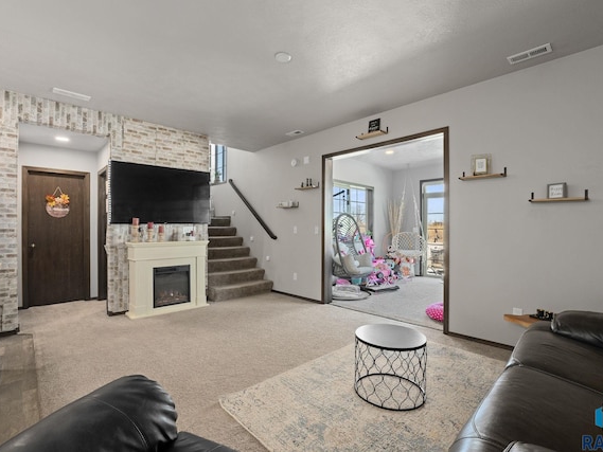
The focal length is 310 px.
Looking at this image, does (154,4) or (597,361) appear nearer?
(597,361)

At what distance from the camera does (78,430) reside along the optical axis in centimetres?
73

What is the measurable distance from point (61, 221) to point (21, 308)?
138cm

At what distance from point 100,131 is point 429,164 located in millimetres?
7088

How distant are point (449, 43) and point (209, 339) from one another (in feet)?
11.6

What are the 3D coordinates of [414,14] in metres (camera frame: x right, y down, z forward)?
(0.80, -1.50, 2.23)

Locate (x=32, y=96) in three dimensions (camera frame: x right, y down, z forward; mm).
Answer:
(-3154, -1513, 3528)

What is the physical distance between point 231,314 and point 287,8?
3.50m

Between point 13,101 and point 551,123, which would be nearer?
point 551,123

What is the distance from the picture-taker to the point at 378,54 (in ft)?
8.98

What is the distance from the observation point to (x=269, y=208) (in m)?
5.86

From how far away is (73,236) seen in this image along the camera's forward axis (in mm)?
4955

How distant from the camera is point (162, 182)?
14.9 ft

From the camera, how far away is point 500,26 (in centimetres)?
238

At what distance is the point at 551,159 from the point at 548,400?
246 centimetres

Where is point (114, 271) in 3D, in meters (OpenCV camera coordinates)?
(-2.57, 0.63, 4.19)

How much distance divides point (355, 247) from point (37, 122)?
5613 mm

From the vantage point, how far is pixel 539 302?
296 cm

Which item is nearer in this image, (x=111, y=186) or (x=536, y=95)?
(x=536, y=95)

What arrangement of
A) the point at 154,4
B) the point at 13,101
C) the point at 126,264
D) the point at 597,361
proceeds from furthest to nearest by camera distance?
the point at 126,264
the point at 13,101
the point at 154,4
the point at 597,361

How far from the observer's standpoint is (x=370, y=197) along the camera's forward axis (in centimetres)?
813

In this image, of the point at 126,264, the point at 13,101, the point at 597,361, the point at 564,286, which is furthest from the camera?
the point at 126,264

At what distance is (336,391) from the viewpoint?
224 cm
